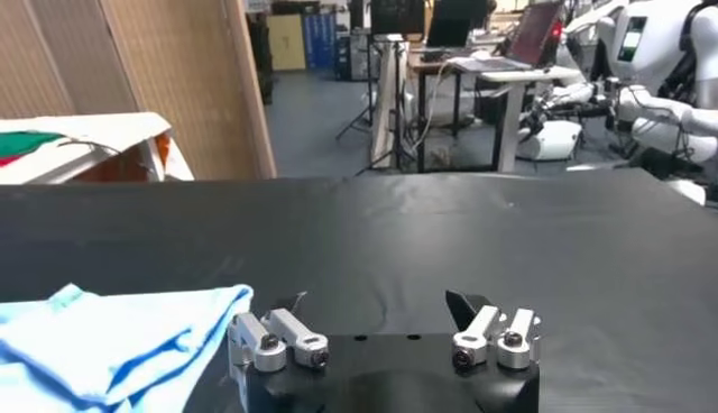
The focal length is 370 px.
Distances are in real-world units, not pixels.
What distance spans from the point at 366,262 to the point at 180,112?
1.73 m

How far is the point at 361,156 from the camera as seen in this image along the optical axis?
3.00 meters

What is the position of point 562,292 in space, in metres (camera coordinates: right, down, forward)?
(0.197, 0.077, 0.358)

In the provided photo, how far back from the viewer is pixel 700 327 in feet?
1.02

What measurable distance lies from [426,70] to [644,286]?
1.88 meters

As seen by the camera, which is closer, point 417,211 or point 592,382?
point 592,382

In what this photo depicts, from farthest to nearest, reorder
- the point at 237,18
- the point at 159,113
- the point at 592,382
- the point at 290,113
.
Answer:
the point at 290,113
the point at 159,113
the point at 237,18
the point at 592,382

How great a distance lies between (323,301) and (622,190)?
46.1 centimetres

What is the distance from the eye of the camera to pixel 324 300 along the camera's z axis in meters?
0.37

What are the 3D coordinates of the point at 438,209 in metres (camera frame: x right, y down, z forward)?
(0.106, -0.005, 0.510)

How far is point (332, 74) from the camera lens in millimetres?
6376

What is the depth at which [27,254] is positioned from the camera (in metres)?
0.48

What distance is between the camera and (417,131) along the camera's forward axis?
2347 millimetres

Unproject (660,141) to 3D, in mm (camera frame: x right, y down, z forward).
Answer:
(1253, -297, 1528)

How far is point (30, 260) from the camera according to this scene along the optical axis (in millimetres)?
460

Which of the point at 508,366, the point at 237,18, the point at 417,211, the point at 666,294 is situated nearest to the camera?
the point at 508,366

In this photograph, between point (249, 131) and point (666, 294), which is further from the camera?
point (249, 131)

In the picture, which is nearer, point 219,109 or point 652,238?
point 652,238

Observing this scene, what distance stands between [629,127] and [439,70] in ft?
3.07

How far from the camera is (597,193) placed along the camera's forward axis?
52.6 centimetres

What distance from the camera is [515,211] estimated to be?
1.625 ft

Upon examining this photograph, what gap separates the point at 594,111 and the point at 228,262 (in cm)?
130.7

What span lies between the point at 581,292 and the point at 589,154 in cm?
282.8
